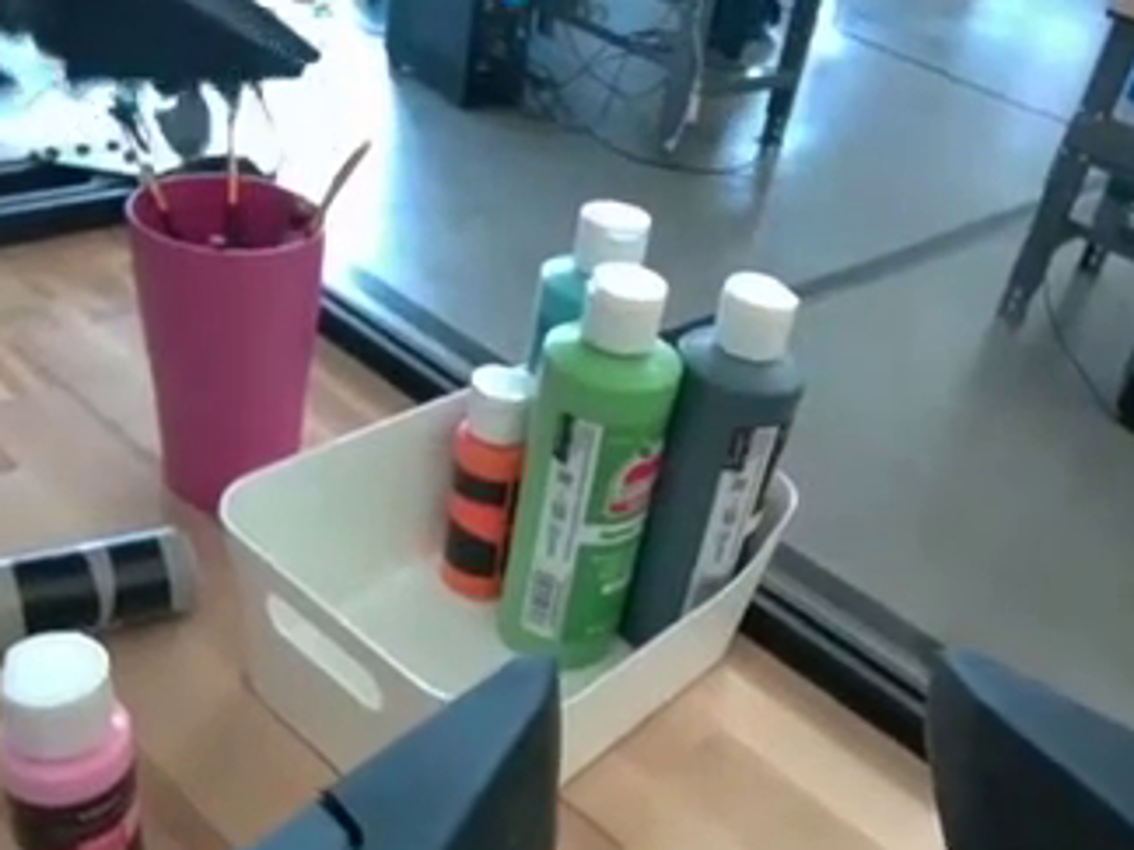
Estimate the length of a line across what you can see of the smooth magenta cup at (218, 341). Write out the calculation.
Actual size ≈ 6.7 cm
Edge pixels: (147, 350), (314, 329)
Apparent size = √((314 − 147)² + (350 − 329)²) = 168 px
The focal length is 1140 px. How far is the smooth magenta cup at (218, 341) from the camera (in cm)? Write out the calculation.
Depth = focal length × actual size / apparent size = 1140 × 6.7 / 168 = 45.5 cm
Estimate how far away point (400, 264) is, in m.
2.60
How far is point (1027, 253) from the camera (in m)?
2.92
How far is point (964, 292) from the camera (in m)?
3.11
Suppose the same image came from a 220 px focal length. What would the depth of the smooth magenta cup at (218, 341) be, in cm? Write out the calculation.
Depth = focal length × actual size / apparent size = 220 × 6.7 / 168 = 8.8 cm
